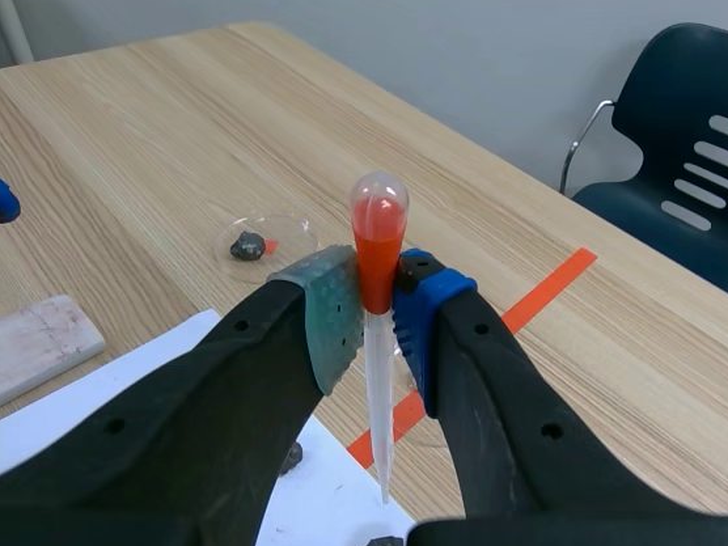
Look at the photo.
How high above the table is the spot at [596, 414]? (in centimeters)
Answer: 0.0 cm
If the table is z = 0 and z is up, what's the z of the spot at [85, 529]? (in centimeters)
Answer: 29.5 cm
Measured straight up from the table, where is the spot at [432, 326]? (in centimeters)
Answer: 26.9 cm
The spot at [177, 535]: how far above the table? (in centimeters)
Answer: 29.5 cm
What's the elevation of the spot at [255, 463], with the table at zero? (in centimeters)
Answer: 26.1 cm
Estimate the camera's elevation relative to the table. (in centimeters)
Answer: 34.6 cm
